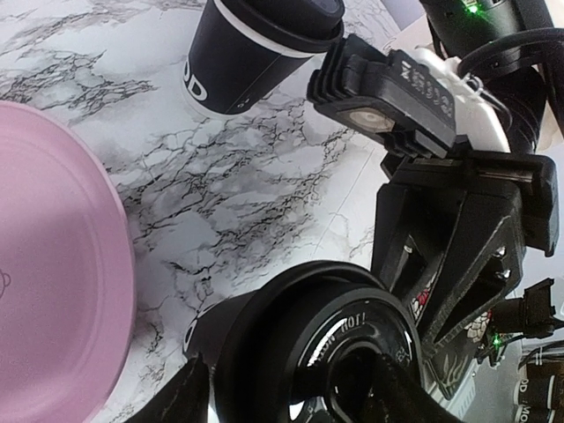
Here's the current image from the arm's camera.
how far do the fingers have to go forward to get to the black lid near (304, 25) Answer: 98 mm.
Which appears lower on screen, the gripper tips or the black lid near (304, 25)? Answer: The gripper tips.
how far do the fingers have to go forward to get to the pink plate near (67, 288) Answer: 42 mm.
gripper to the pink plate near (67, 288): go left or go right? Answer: Left.
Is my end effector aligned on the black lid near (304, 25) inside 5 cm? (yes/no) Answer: No.
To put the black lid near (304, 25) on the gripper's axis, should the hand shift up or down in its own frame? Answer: Up.
